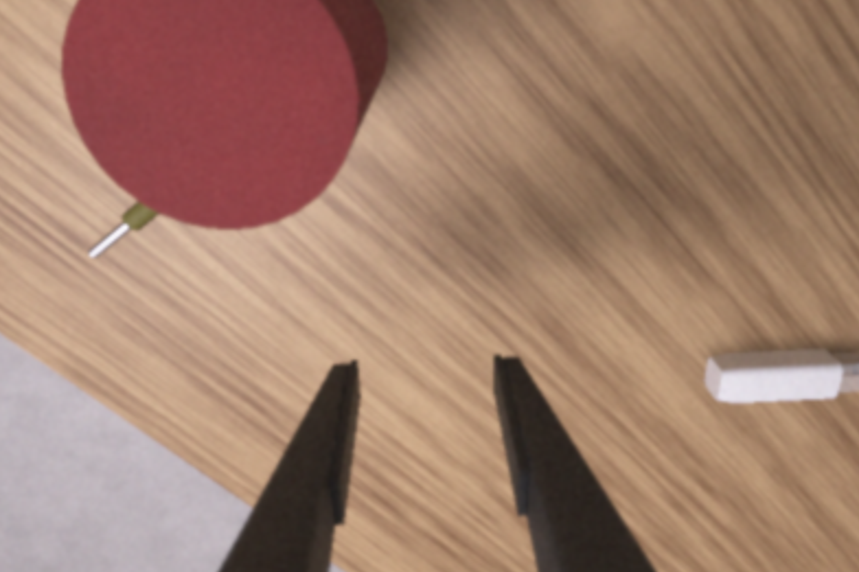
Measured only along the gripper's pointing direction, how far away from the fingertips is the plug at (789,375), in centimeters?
roughly 3.6cm
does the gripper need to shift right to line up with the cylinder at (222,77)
no
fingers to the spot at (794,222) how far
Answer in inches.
roughly 5.2in
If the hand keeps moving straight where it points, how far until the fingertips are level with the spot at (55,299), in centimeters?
roughly 5.2cm
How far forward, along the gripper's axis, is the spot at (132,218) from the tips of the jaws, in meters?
roughly 0.044m
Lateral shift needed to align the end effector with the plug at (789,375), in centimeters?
right 12.4cm
